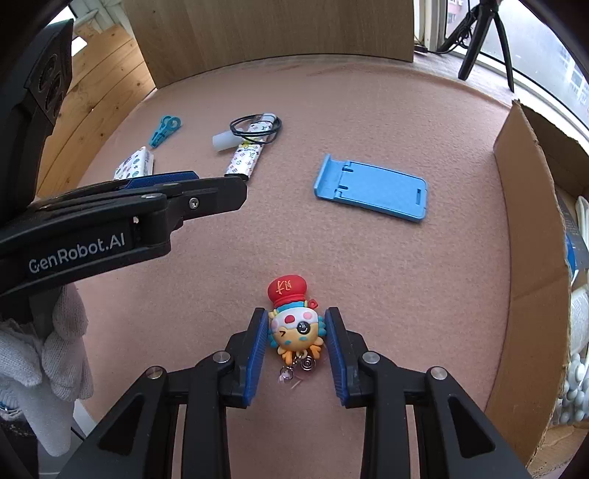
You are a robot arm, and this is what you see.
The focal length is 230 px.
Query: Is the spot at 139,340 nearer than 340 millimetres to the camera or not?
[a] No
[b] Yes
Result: b
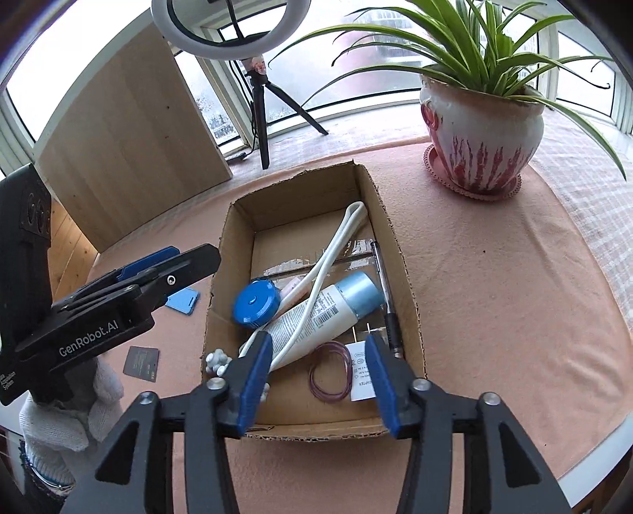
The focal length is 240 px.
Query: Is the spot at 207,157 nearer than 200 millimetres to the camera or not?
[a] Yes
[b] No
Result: b
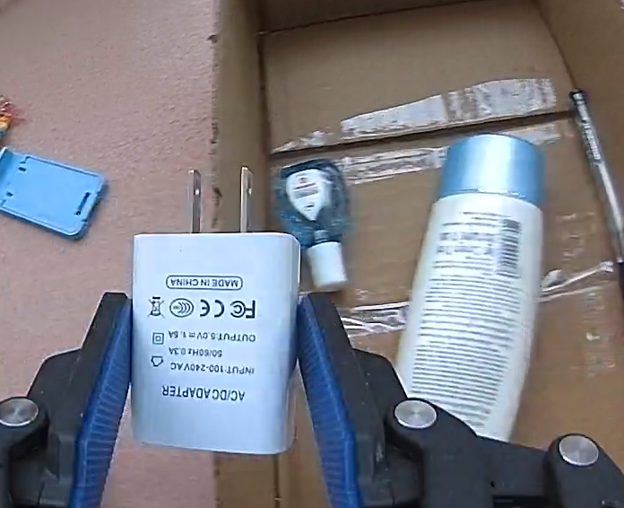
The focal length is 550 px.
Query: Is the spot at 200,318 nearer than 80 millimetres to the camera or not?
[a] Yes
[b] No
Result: b
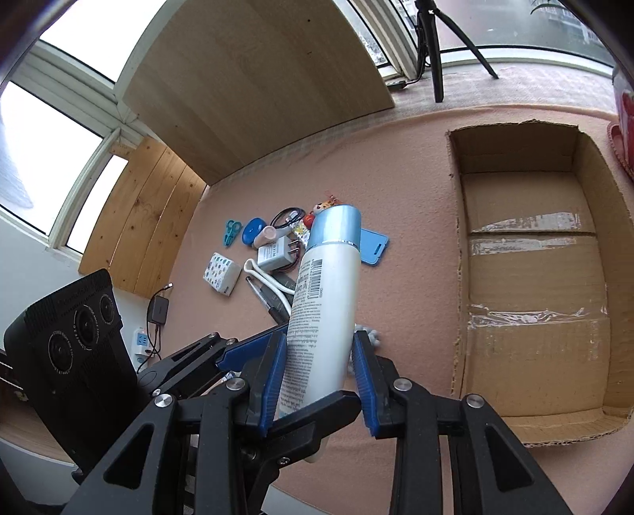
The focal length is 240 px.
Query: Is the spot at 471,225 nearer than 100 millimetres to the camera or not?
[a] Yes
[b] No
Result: b
